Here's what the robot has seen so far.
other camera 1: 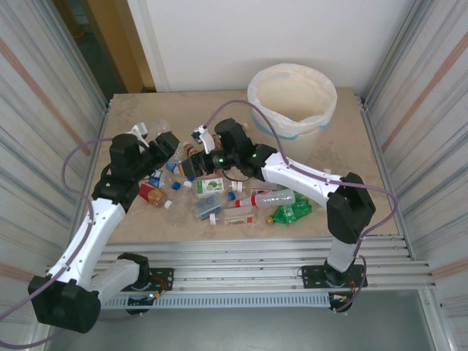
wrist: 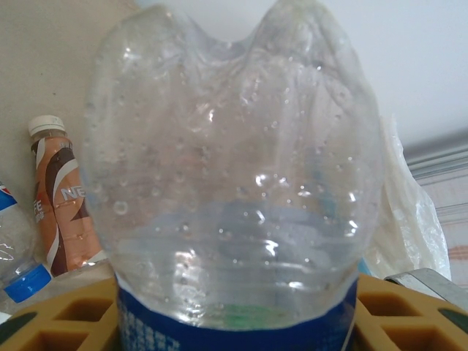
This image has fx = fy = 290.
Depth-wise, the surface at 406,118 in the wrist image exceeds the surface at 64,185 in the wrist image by 491 millimetres.
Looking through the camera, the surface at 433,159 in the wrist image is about 810 millimetres away.
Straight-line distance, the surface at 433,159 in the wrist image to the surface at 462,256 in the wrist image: 276 millimetres.
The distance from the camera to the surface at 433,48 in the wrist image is 577 millimetres.
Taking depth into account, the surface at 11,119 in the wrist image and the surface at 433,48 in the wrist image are 731 millimetres apart.
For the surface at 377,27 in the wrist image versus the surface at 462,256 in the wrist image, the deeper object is the surface at 462,256 in the wrist image.
